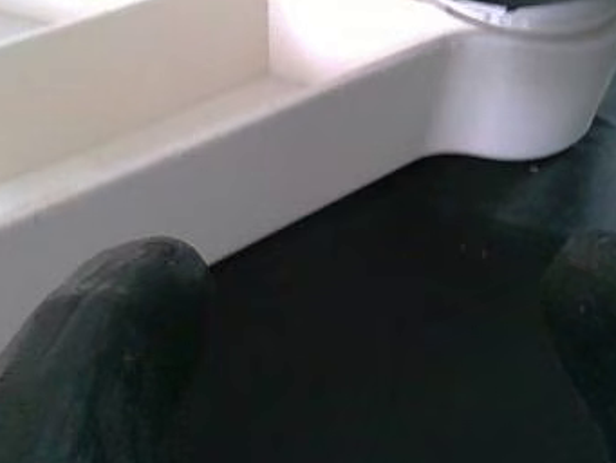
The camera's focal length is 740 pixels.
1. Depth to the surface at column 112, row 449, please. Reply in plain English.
The distance from the camera to the surface at column 112, row 449 comes out to 6.6cm.
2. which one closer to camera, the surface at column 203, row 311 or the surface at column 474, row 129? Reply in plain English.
Of the two, the surface at column 203, row 311 and the surface at column 474, row 129, the one nearest the camera is the surface at column 203, row 311.
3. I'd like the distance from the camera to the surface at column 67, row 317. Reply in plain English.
The camera sees the surface at column 67, row 317 at a depth of 7.3cm.
